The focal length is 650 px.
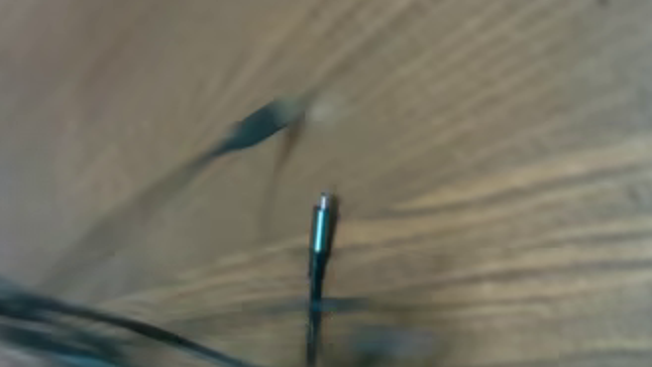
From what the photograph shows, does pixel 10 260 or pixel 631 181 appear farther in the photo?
pixel 10 260

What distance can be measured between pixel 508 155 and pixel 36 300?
0.569m

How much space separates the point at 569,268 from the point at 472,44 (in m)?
0.101

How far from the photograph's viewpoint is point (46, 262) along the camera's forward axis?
65.9 centimetres

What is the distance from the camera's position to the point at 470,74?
261mm

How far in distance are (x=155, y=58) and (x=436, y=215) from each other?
0.988ft

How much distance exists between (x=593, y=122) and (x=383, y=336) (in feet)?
0.443

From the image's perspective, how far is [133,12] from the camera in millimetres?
531

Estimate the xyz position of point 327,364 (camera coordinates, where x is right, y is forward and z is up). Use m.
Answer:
(0.002, 0.318, -0.089)

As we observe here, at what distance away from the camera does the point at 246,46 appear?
0.399 meters

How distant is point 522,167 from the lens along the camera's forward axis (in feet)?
0.778

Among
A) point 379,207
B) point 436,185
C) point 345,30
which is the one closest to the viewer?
point 436,185

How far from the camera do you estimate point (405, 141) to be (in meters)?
0.288

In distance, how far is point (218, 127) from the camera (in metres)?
0.418

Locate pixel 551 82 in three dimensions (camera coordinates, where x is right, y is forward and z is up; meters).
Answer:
(0.083, 0.230, 0.037)

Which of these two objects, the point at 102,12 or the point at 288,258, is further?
the point at 102,12

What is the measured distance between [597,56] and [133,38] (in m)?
0.398

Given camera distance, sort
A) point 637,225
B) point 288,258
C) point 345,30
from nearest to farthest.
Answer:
point 637,225 → point 345,30 → point 288,258

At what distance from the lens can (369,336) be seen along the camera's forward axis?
0.971 ft

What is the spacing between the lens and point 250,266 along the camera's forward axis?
0.379 m

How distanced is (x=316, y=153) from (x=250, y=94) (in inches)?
2.98

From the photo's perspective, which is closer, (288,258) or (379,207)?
(379,207)

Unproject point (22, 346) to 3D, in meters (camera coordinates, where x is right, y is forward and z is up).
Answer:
(-0.304, 0.697, -0.167)
